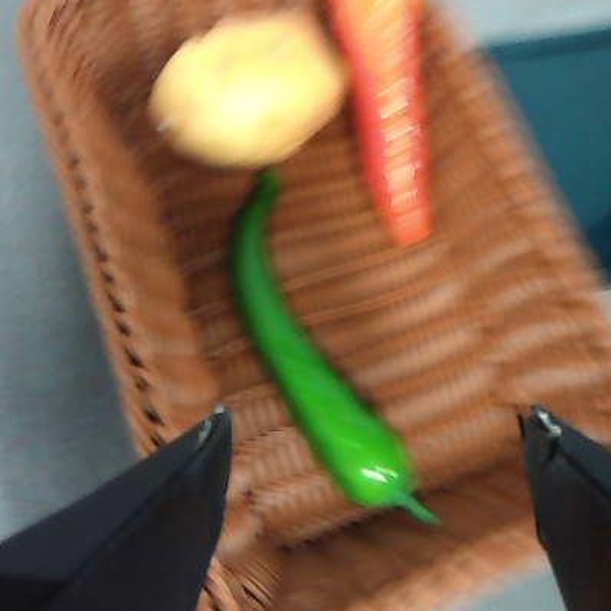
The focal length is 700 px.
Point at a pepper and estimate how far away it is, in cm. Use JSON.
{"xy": [366, 459], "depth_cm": 27.2}
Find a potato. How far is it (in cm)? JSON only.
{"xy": [254, 86], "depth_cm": 30.0}
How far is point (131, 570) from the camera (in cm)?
9.0
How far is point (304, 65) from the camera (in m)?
0.31
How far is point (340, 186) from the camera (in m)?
0.35
